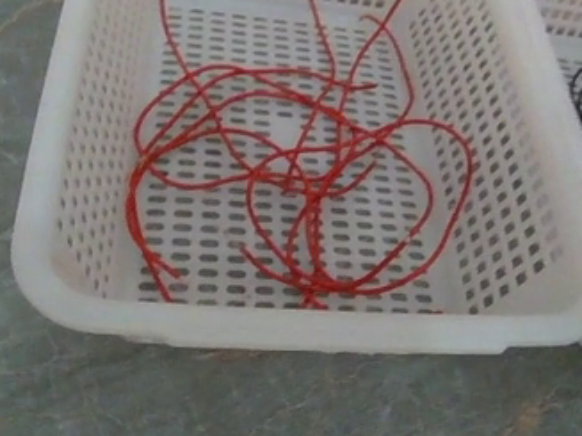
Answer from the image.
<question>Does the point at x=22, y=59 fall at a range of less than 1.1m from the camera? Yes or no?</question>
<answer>yes</answer>
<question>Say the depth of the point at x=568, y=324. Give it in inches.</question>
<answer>12.0in</answer>
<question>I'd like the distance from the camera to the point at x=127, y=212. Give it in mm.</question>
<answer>395mm</answer>
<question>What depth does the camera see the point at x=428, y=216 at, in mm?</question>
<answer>447mm</answer>
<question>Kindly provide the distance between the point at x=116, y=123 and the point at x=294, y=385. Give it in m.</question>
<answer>0.176m</answer>
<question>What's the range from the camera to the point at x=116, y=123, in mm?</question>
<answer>402mm</answer>
